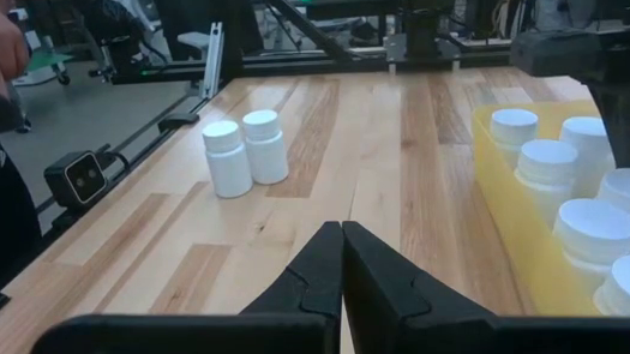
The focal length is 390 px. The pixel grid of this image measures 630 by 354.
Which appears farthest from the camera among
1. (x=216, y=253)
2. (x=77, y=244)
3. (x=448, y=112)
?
(x=448, y=112)

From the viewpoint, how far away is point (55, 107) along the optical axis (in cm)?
320.6

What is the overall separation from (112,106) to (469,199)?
3.318 meters

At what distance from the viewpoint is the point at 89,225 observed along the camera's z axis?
0.380 meters

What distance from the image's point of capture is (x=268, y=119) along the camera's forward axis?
0.384 meters

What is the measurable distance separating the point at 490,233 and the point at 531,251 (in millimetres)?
73

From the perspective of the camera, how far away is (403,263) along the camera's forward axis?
7.8cm

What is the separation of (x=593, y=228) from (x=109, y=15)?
2.627 ft

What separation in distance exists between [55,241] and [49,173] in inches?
2.64

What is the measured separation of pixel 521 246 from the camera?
0.264 m

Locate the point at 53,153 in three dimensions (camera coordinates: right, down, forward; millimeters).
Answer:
(-1669, -153, 2419)

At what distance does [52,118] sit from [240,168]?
3337mm

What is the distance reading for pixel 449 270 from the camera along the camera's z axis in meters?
0.289

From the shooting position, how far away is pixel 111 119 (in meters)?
2.846

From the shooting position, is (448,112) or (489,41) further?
(489,41)

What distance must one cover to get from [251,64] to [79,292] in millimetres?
565

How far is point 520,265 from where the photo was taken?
273 mm

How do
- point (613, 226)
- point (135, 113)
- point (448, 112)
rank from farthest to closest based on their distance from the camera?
point (135, 113) → point (448, 112) → point (613, 226)

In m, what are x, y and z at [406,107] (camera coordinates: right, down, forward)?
(0.130, -0.100, 0.557)

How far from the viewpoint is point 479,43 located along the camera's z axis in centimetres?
71.2

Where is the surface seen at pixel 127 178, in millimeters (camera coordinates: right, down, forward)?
(-223, 1, 456)

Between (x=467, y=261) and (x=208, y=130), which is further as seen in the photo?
(x=208, y=130)
